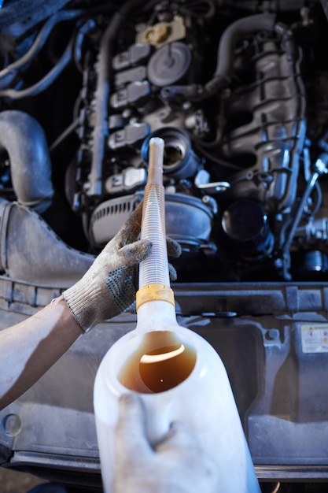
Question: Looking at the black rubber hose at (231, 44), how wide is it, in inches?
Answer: The true width of the black rubber hose at (231, 44) is 1.3 in.

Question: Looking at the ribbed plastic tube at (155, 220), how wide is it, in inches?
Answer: The true width of the ribbed plastic tube at (155, 220) is 1.1 in.

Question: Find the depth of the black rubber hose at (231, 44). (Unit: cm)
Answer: The distance from the camera to the black rubber hose at (231, 44) is 116.4 cm.

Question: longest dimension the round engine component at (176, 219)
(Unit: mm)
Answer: The estimated length of the round engine component at (176, 219) is 199 mm.

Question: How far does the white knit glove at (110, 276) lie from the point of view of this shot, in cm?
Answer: The white knit glove at (110, 276) is at a depth of 75.2 cm.

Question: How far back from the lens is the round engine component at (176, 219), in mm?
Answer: The round engine component at (176, 219) has a depth from the camera of 954 mm.

